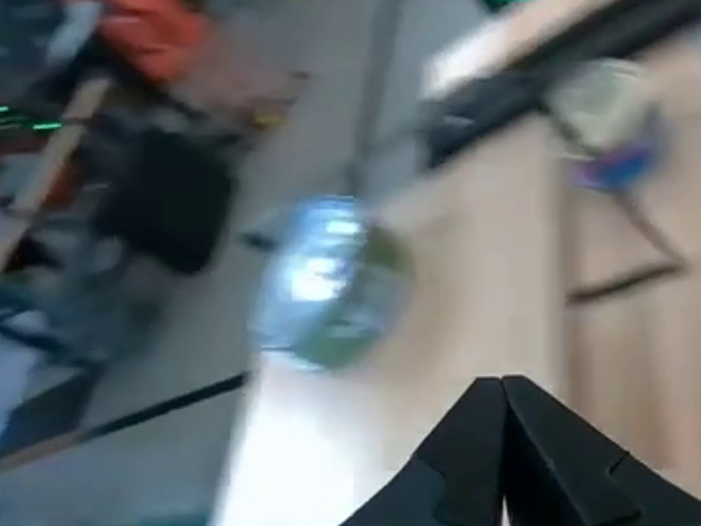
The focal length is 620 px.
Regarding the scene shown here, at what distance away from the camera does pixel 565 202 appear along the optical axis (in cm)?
45.4

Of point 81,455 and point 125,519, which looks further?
point 81,455

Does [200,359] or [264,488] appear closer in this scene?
[264,488]

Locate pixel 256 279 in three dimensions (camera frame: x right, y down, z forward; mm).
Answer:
(-417, 79, 2954)

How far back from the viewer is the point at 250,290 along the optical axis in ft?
9.631

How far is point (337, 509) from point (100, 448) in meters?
3.405

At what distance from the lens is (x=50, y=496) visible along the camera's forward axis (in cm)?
347.6

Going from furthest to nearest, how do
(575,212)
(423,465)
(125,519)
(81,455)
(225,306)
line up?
(81,455), (225,306), (125,519), (575,212), (423,465)

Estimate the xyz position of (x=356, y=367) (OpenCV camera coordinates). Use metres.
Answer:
(0.003, 0.050, 0.296)

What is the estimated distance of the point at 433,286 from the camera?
0.284m

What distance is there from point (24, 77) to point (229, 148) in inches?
47.25

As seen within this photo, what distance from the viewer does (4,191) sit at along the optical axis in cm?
339.5

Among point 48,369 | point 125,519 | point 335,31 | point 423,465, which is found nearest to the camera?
point 423,465

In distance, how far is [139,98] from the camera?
4130mm

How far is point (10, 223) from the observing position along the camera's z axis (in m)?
3.159

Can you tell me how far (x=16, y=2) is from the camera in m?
3.958

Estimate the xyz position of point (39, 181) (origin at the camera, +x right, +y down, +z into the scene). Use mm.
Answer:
(-1464, -382, 3259)

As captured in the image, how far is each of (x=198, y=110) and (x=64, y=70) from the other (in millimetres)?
751

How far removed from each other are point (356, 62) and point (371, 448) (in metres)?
3.321

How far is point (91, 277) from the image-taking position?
3.564 m

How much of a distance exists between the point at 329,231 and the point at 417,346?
75mm

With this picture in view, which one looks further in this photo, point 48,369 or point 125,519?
point 48,369

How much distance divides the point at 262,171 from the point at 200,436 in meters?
1.541
